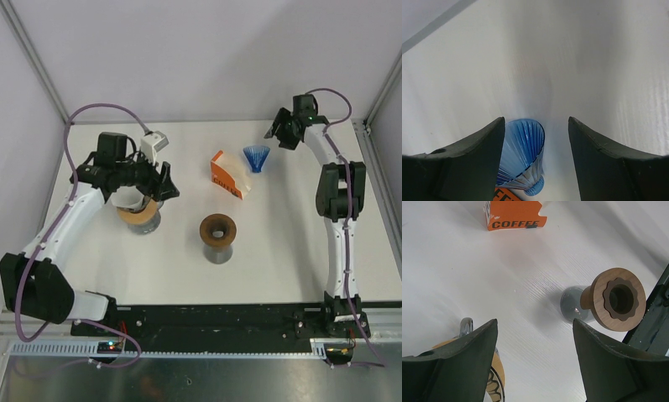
Horizontal alignment with the orange box at pixel (513,217) requires moving which way, left or right?
A) right
B) left

B

How far ahead along the tool axis is the orange box at pixel (513,217) from the TCP?
A) 67 mm
B) 128 mm
C) 243 mm
D) 35 mm

C

